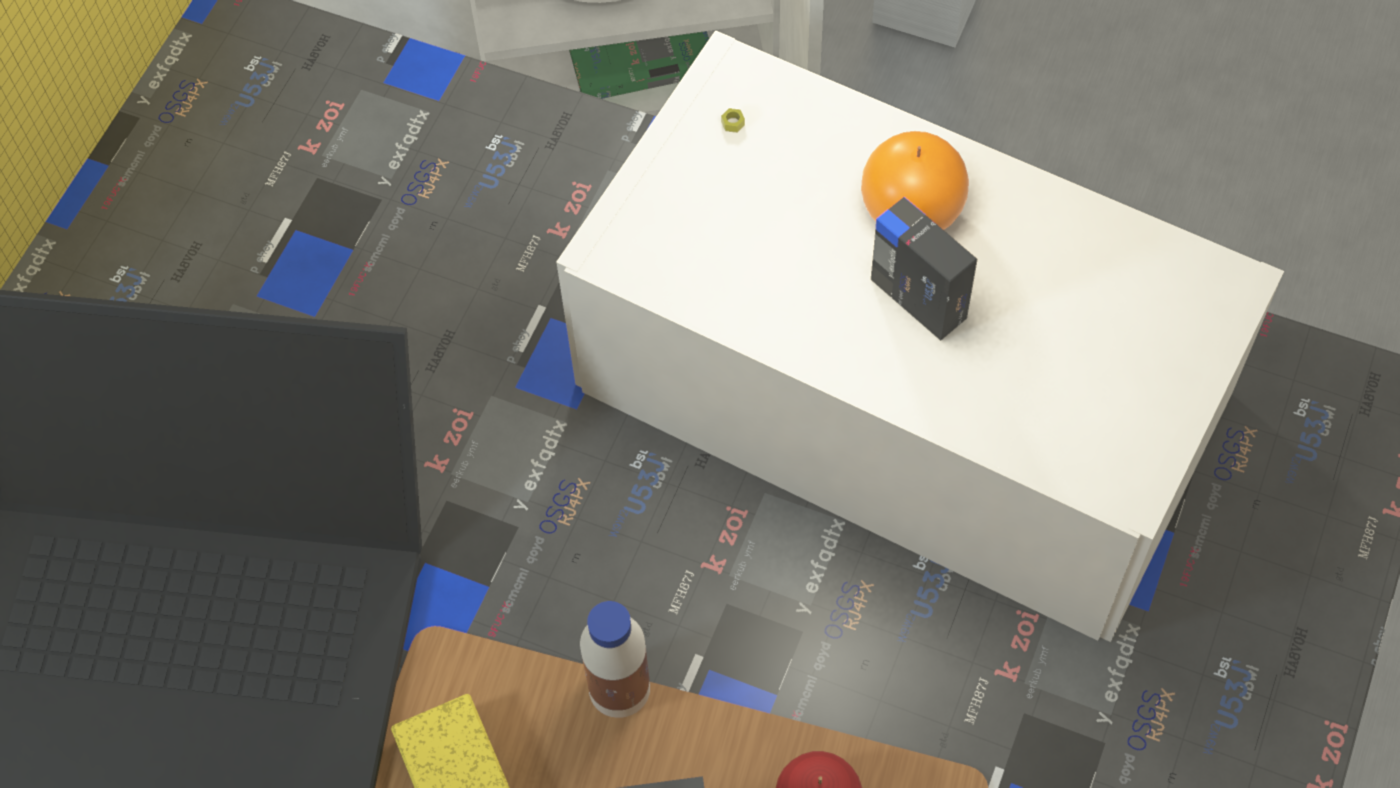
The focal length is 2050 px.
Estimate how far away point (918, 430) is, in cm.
142.9
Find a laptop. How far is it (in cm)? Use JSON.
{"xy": [200, 545], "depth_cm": 158.5}
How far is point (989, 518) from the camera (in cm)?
147.4
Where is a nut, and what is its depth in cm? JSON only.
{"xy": [735, 115], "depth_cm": 155.7}
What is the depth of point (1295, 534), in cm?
158.6
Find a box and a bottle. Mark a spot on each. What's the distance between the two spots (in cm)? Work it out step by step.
Box: at (922, 268), depth ≈ 141.2 cm
Bottle: at (615, 660), depth ≈ 143.5 cm
Difference in the image plane ≈ 34.5 cm
Depth difference = 143.5 - 141.2 = 2.3 cm
Straight-line distance = √(difference in the image plane² + depth difference²) = √(34.5² + 2.3²) = 34.6 cm
